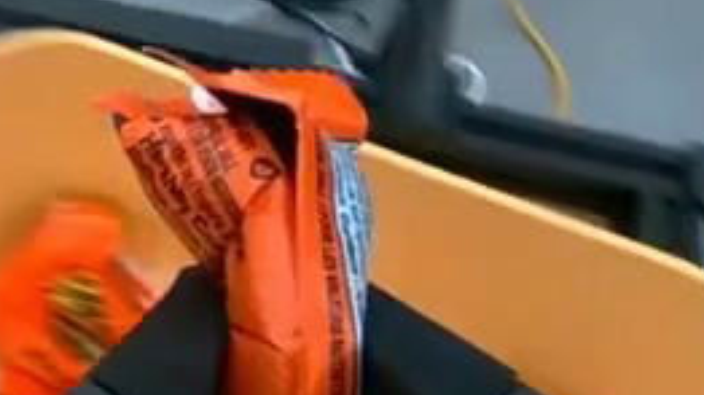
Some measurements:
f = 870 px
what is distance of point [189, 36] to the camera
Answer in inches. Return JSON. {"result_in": 11.2}
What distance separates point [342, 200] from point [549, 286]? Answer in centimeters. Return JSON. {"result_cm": 13.7}
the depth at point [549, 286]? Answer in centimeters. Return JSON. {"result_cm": 22.0}
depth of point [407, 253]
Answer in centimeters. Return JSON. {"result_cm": 22.4}
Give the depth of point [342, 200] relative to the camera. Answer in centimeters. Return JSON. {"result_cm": 9.3}
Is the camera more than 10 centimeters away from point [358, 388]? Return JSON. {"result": false}
